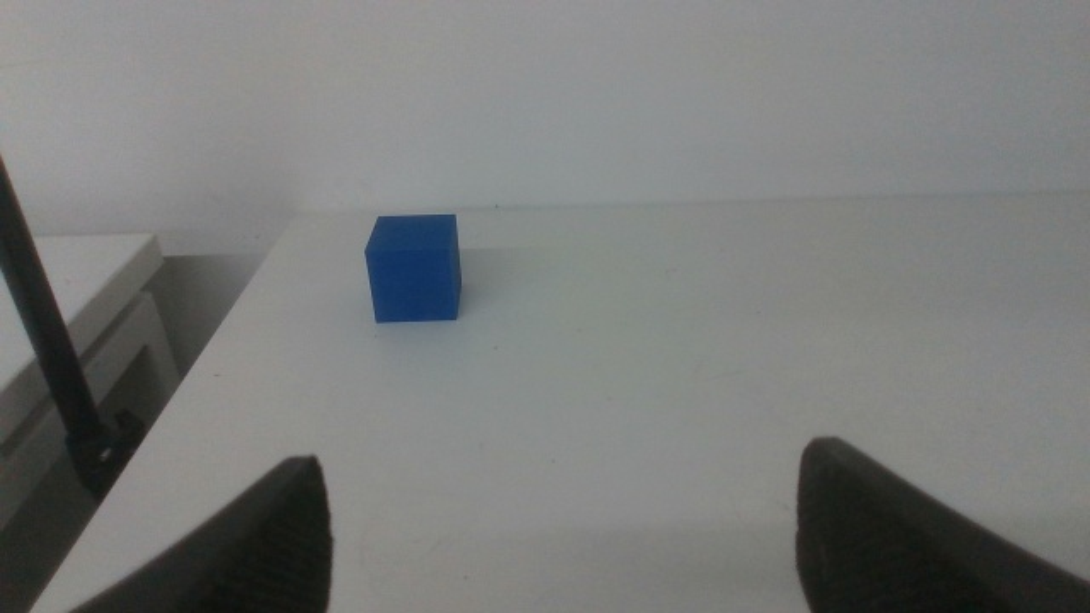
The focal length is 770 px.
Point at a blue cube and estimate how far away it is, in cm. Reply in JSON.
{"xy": [414, 266], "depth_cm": 47.0}
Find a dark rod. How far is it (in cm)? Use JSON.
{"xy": [24, 273], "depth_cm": 42.0}
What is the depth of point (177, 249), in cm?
68.0
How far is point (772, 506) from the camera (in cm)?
34.4
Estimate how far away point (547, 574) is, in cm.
31.5
